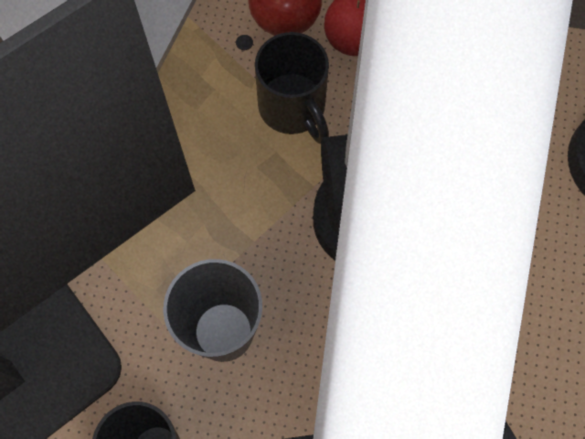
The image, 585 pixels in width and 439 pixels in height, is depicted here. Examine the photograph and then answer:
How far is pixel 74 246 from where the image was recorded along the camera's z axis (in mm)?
631

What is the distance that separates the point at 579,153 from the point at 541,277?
0.132m

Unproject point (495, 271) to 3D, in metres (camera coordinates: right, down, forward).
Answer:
(0.061, 0.016, 0.233)

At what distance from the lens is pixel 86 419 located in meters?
0.725

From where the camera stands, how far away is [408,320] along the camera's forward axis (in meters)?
0.233

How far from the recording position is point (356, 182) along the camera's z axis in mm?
245

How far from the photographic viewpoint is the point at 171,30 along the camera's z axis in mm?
849

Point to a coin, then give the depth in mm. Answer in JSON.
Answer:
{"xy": [244, 42], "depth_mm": 855}

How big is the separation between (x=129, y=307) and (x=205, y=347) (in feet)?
0.283

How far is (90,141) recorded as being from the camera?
1.700 ft

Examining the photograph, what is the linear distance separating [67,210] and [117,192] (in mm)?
46

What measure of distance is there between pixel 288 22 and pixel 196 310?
314 mm

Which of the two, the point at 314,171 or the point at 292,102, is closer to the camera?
the point at 292,102

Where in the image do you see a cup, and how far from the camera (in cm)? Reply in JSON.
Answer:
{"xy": [213, 309], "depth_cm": 75.6}

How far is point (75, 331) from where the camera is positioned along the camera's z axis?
0.742 metres

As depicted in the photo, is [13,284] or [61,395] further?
[61,395]

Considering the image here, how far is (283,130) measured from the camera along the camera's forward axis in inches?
32.05

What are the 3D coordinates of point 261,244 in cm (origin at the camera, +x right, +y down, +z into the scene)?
(-3.1, 2.5, 78.2)

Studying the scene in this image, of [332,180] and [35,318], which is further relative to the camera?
[35,318]
